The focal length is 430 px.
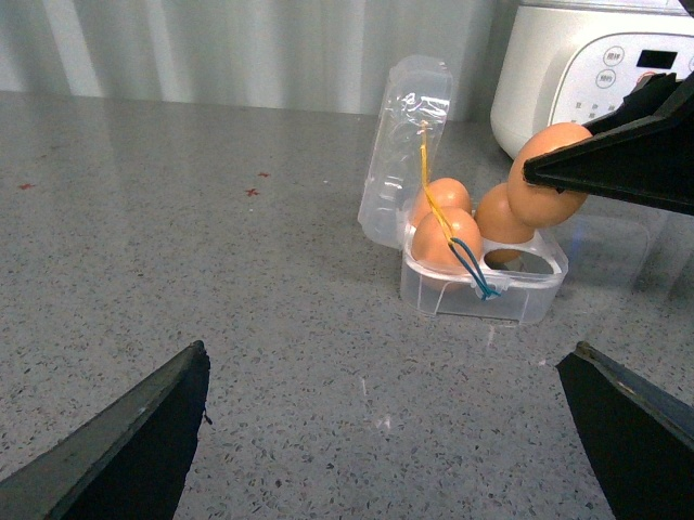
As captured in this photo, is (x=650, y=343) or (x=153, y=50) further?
(x=153, y=50)

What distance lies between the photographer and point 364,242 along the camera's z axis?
1.128 ft

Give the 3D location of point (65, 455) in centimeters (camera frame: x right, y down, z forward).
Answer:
(-4.2, 2.8, 6.4)

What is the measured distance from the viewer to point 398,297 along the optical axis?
0.283m

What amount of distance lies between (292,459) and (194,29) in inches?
27.11

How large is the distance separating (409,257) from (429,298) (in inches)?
1.10

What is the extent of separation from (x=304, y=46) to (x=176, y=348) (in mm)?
579

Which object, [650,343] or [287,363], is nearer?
[287,363]

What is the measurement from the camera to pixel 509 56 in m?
0.502

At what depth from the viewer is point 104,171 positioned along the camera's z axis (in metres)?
0.446

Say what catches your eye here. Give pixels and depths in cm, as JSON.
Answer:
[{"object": "egg", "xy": [534, 203], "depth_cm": 24.3}, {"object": "box", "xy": [477, 294], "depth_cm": 24.7}, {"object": "white rice cooker", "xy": [591, 76], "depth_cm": 40.1}]

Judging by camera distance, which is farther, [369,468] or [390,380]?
[390,380]

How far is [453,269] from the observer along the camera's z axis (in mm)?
251

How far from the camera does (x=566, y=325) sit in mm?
267

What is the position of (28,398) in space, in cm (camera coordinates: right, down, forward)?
(-15.0, 6.2, 20.2)

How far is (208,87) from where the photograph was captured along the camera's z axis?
70.5cm

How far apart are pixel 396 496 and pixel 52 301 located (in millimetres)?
231

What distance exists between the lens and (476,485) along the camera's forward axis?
6.89 inches
